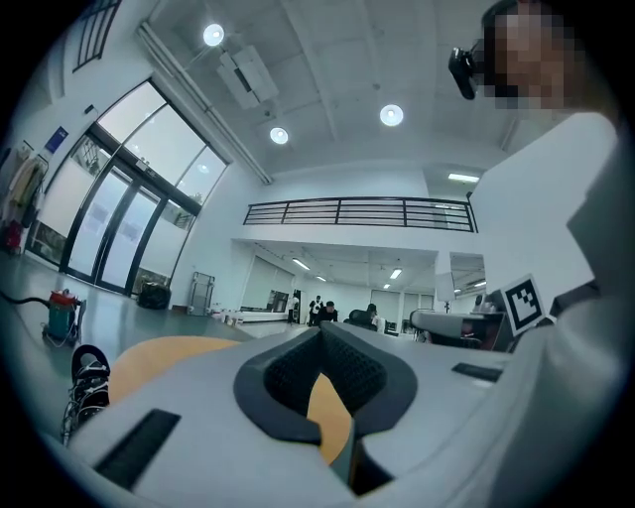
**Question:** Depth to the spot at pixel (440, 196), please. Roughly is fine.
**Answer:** 3.8 m

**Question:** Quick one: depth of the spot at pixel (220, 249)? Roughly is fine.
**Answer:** 3.7 m

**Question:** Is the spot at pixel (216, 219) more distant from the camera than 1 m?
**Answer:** yes

